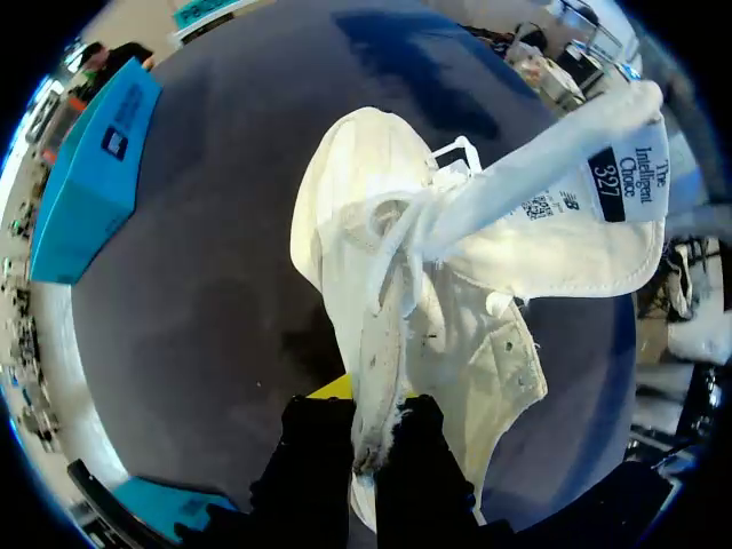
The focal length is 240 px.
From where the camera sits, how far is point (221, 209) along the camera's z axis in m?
0.214

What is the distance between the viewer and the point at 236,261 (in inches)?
8.16

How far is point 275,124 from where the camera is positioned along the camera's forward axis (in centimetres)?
22.3

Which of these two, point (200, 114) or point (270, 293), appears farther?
point (200, 114)

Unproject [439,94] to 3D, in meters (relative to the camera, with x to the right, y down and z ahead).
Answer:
(0.094, -0.230, 0.223)

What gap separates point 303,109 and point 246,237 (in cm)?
16.5

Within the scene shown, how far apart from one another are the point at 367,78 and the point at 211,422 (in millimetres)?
448

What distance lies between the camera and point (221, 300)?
204mm

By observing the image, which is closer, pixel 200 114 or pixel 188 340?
pixel 188 340

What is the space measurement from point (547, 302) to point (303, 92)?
37.0 centimetres

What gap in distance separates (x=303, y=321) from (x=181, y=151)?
0.294 m

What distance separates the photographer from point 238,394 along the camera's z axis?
0.194 meters

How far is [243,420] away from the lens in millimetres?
191

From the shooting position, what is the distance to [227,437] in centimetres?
18.9

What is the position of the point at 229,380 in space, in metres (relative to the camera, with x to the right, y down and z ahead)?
(-0.132, 0.098, 0.196)

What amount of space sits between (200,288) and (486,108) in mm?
395

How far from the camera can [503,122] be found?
8.55 inches

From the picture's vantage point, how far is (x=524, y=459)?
0.176 metres

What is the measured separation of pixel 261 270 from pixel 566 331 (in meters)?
0.321

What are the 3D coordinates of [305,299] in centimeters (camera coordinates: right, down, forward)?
(-5.0, 1.6, 20.2)
